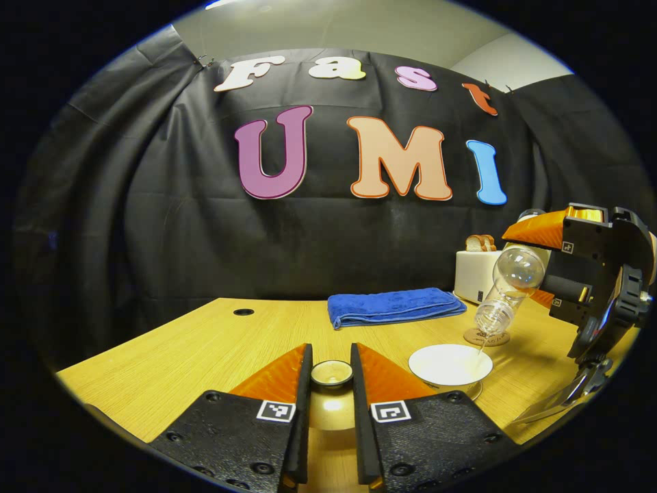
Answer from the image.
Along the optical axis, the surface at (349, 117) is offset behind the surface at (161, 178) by 0.093 m.
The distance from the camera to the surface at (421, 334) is 0.356 m.
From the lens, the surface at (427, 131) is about 0.619 m away.
